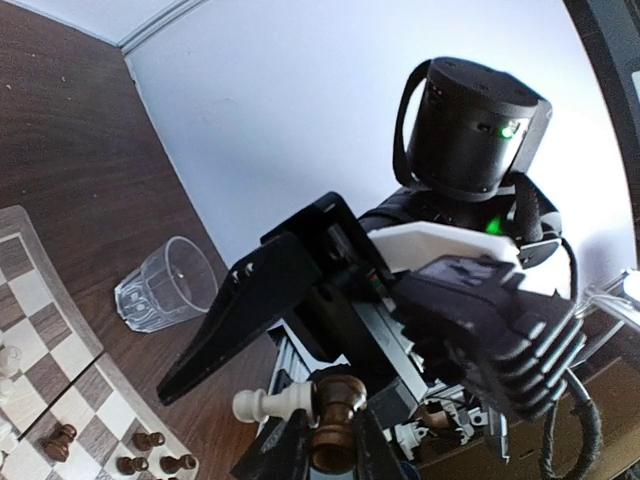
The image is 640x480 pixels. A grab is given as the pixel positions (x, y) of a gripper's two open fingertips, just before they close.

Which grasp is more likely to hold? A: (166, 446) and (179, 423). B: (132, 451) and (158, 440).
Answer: B

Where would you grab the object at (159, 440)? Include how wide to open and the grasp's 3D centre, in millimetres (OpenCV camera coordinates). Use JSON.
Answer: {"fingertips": [[135, 454], [152, 430]], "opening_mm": 32, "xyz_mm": [-151, 156, 216]}

